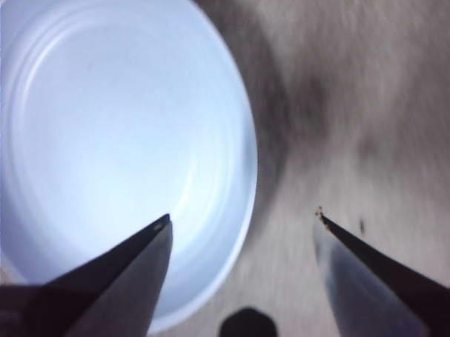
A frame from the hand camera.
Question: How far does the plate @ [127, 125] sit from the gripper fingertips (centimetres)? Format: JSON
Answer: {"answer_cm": 10.7}

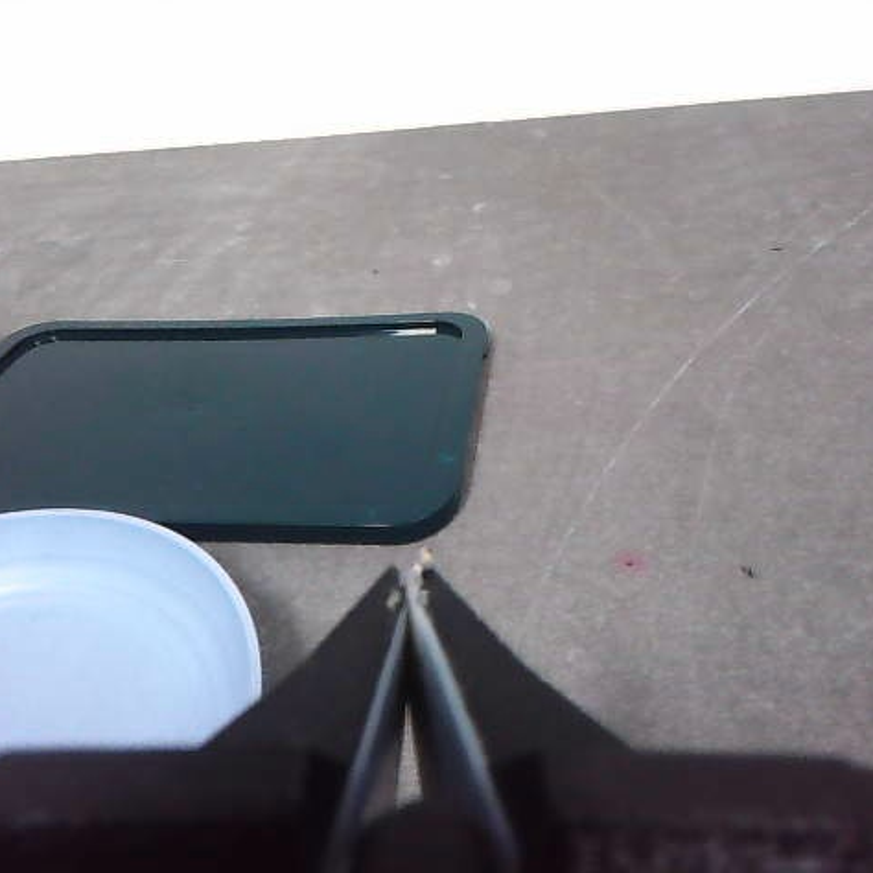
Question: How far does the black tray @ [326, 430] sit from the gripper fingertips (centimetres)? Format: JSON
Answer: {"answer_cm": 22.7}

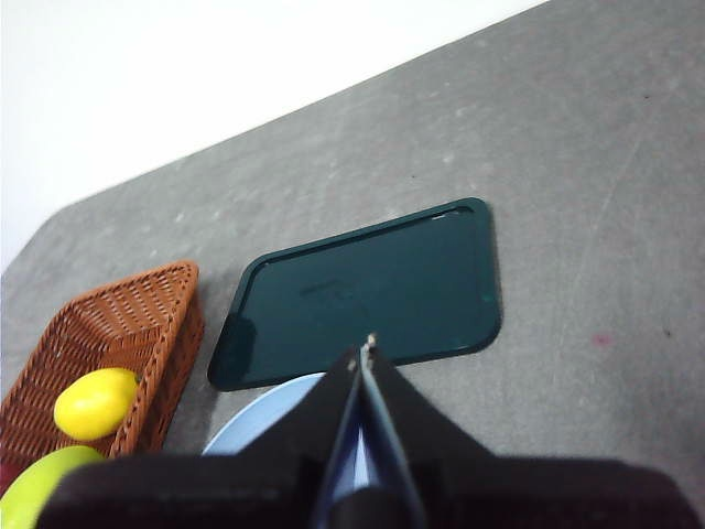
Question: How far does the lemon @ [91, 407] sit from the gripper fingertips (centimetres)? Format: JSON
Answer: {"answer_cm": 38.4}

